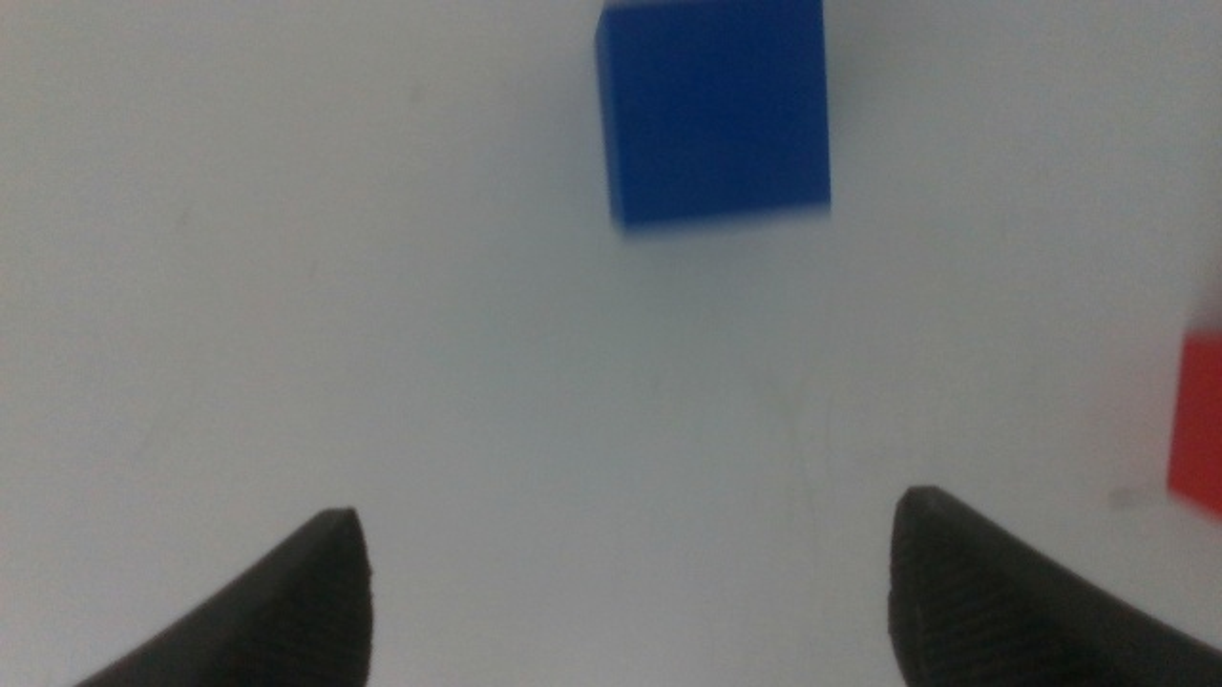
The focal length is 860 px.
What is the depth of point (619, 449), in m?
0.263
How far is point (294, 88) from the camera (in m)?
0.240
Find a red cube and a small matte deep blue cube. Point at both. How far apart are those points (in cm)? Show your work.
Red cube: at (1194, 479), depth ≈ 26.7 cm
Small matte deep blue cube: at (711, 63), depth ≈ 19.6 cm
Offset in the image plane ≈ 18.8 cm
Depth offset = 26.7 − 19.6 = 7.1 cm
Distance = √(offset in the image plane² + depth offset²) = √(18.8² + 7.1²) = 20.1 cm
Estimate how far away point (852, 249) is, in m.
0.258
